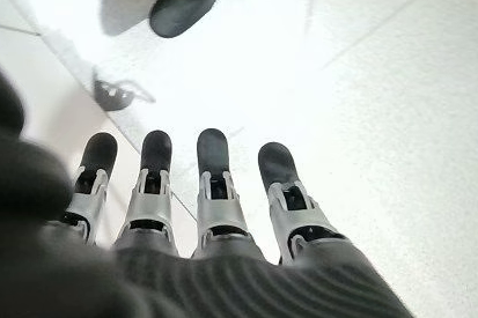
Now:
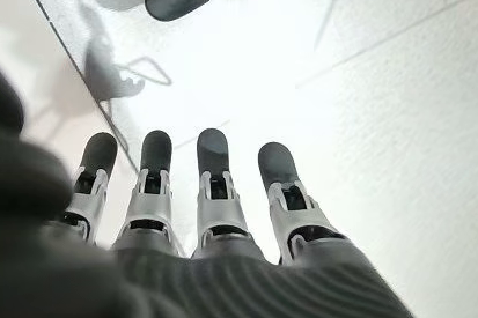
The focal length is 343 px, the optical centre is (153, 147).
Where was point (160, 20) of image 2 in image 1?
[165, 37]
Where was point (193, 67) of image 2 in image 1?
[206, 75]
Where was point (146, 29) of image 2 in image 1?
[152, 47]
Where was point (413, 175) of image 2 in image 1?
[443, 143]
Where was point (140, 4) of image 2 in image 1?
[143, 24]
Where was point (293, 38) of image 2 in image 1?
[300, 30]
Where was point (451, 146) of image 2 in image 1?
[476, 108]
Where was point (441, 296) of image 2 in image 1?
out of view
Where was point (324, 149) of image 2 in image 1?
[350, 133]
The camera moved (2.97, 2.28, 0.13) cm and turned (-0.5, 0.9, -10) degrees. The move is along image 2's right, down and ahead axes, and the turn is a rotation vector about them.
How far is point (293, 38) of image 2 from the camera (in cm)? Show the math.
In image 1: (300, 30)
Lens distortion: small
Corrected for the turn = (300, 30) rotated by (0.5, -0.9, 10) degrees = (312, 54)
Disparity in x = 312 - 293 = 19 px
Pixels from centre = 312 - 153 = 159 px
Depth = (focal length * move right - pixels from centre * move ahead) / disparity = (343 * 2.97 - 159 * 0.13) / 19 = (1018.71 - 20.67) / 19 = 998.04 / 19 = 52.5 cm
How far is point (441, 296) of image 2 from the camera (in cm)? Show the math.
In image 1: out of view, so can't triangulate
Depth by eye ≈ 58.0 cm
